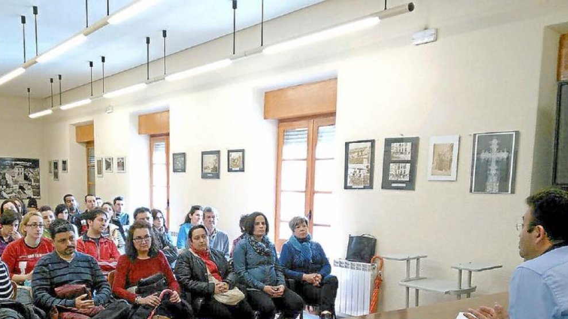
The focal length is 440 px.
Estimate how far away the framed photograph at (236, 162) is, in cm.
612.9
